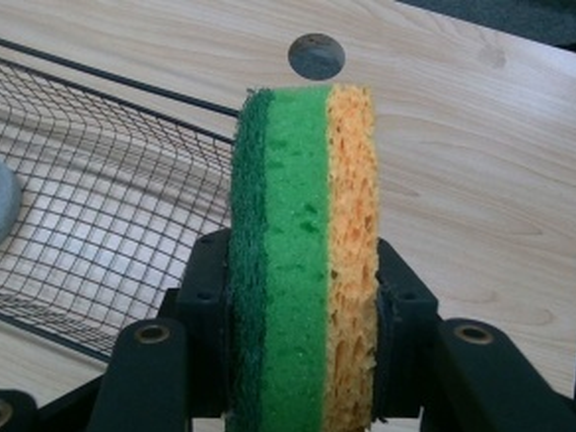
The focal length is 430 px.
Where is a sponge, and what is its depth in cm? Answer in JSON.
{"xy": [302, 243], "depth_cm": 7.4}
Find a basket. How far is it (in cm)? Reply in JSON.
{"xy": [123, 170], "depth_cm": 33.9}
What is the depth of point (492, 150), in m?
0.347
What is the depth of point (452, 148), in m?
0.347
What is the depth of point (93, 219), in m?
0.327
